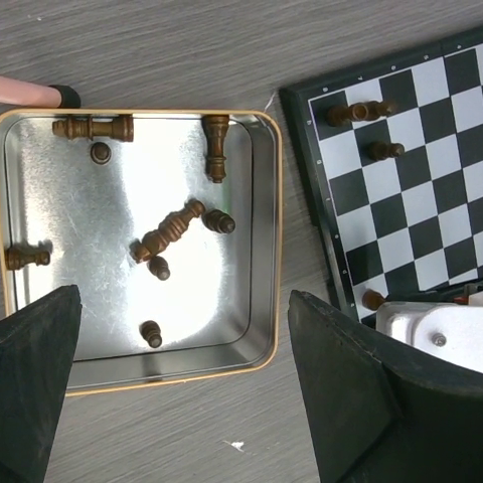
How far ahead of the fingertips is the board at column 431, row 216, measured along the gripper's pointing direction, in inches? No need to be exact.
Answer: 7 in.
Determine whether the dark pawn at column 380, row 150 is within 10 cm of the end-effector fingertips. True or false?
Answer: False.
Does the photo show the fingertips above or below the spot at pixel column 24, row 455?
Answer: Above.
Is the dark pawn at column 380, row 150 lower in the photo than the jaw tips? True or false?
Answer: False.
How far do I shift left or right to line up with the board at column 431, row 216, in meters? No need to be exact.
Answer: Right: 0.21 m.
